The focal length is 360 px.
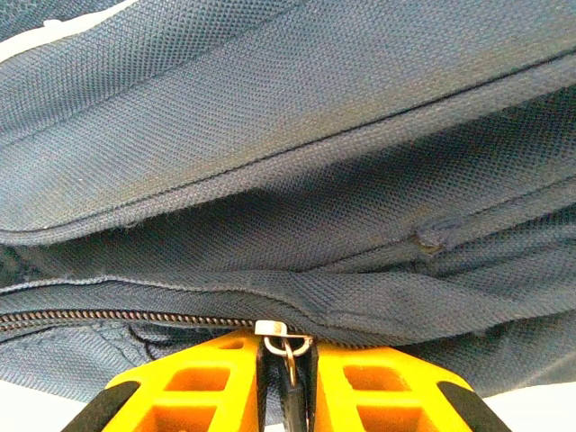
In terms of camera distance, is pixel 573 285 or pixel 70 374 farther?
pixel 70 374

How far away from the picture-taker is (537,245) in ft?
0.259

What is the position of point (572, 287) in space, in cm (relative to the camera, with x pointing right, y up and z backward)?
(6.2, -1.6, -7.5)

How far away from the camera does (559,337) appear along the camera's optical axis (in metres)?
0.080

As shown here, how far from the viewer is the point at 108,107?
0.083 meters

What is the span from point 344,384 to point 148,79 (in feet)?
0.252

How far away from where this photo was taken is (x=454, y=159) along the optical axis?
0.247 ft

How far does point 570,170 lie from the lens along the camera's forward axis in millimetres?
72

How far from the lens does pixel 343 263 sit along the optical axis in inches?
3.26

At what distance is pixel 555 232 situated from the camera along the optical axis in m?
0.078

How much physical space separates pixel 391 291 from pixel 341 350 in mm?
16

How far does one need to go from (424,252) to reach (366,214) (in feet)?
0.051

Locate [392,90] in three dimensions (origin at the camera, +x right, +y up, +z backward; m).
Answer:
(0.019, 0.022, -0.063)

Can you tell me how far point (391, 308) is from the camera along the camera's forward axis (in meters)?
0.073

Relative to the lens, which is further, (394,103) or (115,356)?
(115,356)

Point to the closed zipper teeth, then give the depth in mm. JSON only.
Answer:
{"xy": [112, 314], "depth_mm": 86}
